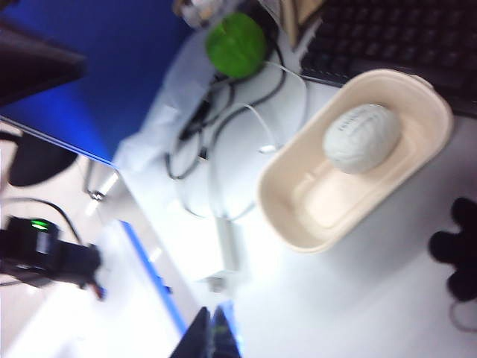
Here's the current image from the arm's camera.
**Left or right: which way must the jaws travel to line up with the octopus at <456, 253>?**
From what I can see, right.

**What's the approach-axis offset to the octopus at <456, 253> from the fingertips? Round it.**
Looks like 11 cm.

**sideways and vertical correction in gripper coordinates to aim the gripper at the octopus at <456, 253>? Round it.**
Shift 15 cm right and 8 cm down.

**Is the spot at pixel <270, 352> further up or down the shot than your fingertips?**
The spot at pixel <270, 352> is further down in the shot.

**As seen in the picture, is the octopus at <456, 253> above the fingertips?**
Yes.

